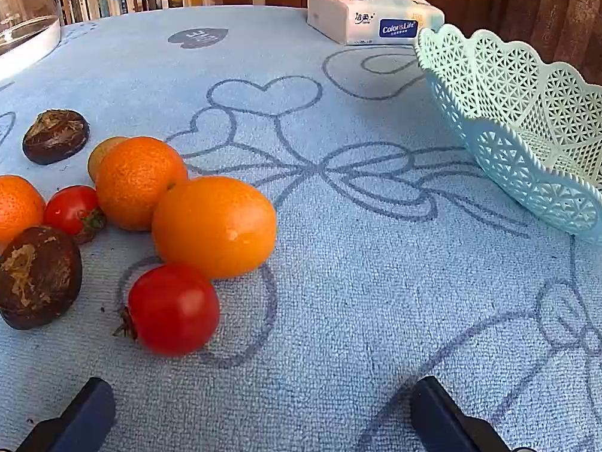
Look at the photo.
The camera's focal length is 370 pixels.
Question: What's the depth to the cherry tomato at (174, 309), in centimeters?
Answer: 10.4 cm

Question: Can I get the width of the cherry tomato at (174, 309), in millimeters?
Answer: 29 mm

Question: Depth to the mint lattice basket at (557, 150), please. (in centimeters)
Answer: 19.4 cm

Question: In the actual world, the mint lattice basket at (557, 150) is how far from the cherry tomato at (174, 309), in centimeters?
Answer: 28.1 cm

